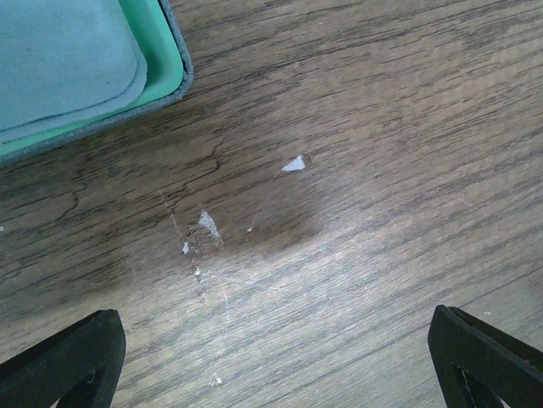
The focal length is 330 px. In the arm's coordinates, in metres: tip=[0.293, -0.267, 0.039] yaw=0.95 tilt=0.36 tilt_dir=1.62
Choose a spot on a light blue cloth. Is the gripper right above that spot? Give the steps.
Light blue cloth: at (59, 51)
Going straight down, the gripper lands at: (253, 283)
Error right in the image ≈ -0.051 m
Error up in the image ≈ 0.077 m
Image right, in the arm's axes = (cos(yaw), sin(yaw)) = (cos(0.95), sin(0.95)) = (0.582, 0.813)
Image up, in the arm's axes = (-sin(yaw), cos(yaw)) = (-0.813, 0.582)
Move = error right · image right + error up · image up = -0.051 · (0.582, 0.813) + 0.077 · (-0.813, 0.582) = (-0.092, 0.003) m
New position = tip + move = (0.293, -0.267) + (-0.092, 0.003) = (0.201, -0.264) m
Distance to move = √((-0.092)² + 0.003²) = 0.092 m
Lined up (within 0.02 m)? 0.092 ≥ 0.02, so no
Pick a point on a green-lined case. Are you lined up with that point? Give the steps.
Green-lined case: at (174, 81)
Going straight down, the gripper lands at: (253, 283)
Error right in the image ≈ -0.023 m
Error up in the image ≈ 0.068 m
Image right, in the arm's axes = (cos(yaw), sin(yaw)) = (cos(0.95), sin(0.95)) = (0.582, 0.813)
Image up, in the arm's axes = (-sin(yaw), cos(yaw)) = (-0.813, 0.582)
Move = error right · image right + error up · image up = -0.023 · (0.582, 0.813) + 0.068 · (-0.813, 0.582) = (-0.069, 0.021) m
New position = tip + move = (0.293, -0.267) + (-0.069, 0.021) = (0.224, -0.246) m
Distance to move = √((-0.069)² + 0.021²) = 0.072 m
Lined up (within 0.02 m)? 0.072 ≥ 0.02, so no
